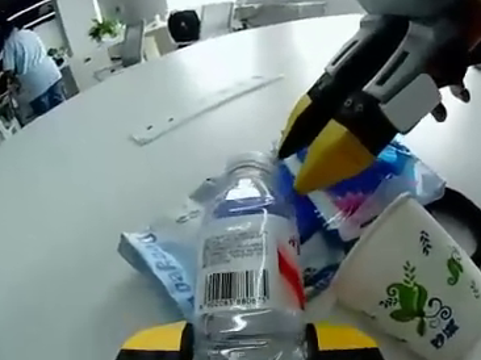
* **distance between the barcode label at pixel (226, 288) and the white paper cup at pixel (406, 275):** 8 centimetres
